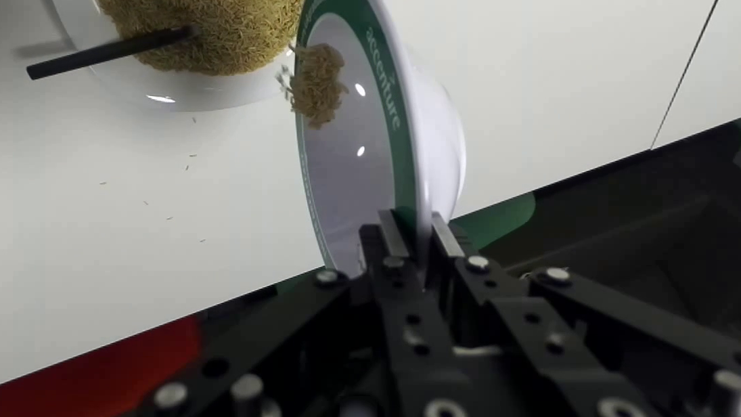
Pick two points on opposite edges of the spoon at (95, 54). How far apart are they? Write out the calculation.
True span ≈ 13.6 cm
Endpoints: (27, 72), (196, 29)
Apparent span = √((196 - 27)² + (72 - 29)²) = 174 px
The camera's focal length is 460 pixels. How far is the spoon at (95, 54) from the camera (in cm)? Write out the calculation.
Depth = focal length · true span / apparent span = 460 · 13.6 / 174 = 36.0 cm
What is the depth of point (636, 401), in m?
0.072
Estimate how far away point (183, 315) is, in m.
0.755
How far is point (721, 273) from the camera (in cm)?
182.5
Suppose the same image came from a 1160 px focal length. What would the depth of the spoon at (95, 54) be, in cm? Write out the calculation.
Depth = focal length · true span / apparent span = 1160 · 13.6 / 174 = 90.7 cm
